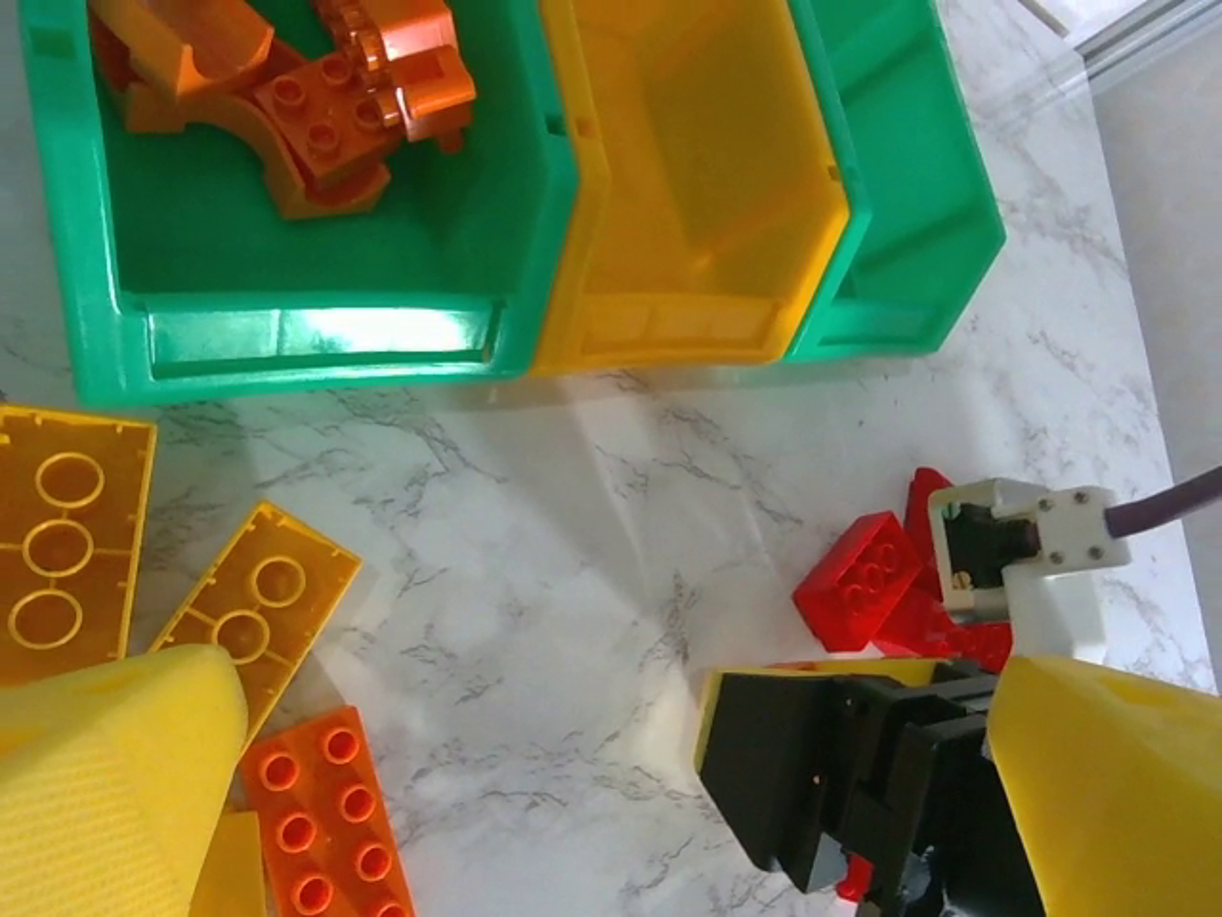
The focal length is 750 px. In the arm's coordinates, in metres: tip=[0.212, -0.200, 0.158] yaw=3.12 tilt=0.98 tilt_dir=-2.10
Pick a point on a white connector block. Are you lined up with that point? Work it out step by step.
White connector block: at (1032, 545)
Where the gripper would land, going straight down: (311, 679)
Offset right in the image ≈ 0.146 m
Offset up in the image ≈ 0.037 m
Image right, in the arm's axes = (cos(yaw), sin(yaw)) = (cos(3.12), sin(3.12)) = (-1.000, 0.022)
Image up, in the arm's axes = (-sin(yaw), cos(yaw)) = (-0.022, -1.000)
Move = offset right × image right + offset up × image up = 0.146 × (-1.000, 0.022) + 0.037 × (-0.022, -1.000) = (-0.147, -0.034) m
New position = tip + move = (0.212, -0.200) + (-0.147, -0.034) = (0.065, -0.234) m
Distance to move = √((-0.147)² + (-0.034)²) = 0.151 m
Lined up (within 0.02 m)? 0.151 ≥ 0.02, so no
